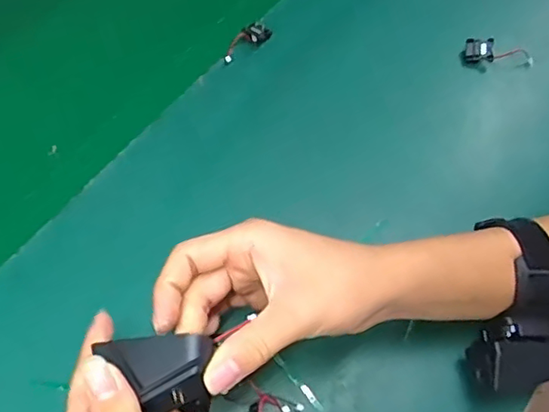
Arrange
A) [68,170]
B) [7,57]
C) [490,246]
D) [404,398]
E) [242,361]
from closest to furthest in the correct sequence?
1. [242,361]
2. [490,246]
3. [404,398]
4. [7,57]
5. [68,170]

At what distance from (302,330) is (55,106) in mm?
692

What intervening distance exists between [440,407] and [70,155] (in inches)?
27.92

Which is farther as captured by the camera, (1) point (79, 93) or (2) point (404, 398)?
(1) point (79, 93)

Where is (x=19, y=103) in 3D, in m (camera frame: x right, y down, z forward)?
(-0.381, -0.153, 0.830)

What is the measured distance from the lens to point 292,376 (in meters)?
0.374

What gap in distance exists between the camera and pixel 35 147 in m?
0.860

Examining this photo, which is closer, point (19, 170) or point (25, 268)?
point (25, 268)

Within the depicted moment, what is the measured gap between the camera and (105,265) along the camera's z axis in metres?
0.436

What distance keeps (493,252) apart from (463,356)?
84 millimetres

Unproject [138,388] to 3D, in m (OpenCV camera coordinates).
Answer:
(-0.069, 0.092, 0.282)

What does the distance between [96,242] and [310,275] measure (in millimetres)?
208

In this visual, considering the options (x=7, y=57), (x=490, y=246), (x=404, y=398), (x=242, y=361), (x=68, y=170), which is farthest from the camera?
(x=68, y=170)

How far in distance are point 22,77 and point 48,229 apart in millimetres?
494

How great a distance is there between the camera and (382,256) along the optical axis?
32.1 cm

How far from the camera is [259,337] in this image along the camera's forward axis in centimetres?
28.5

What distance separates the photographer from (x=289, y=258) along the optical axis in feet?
0.994

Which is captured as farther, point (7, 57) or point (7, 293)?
point (7, 57)

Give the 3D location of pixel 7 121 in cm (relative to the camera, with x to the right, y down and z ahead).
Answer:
(-40.0, -12.6, 83.1)

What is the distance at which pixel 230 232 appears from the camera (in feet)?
1.020

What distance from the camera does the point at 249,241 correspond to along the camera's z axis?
0.305 meters

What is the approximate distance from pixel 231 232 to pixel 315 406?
0.138 metres

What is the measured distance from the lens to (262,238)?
0.307 metres
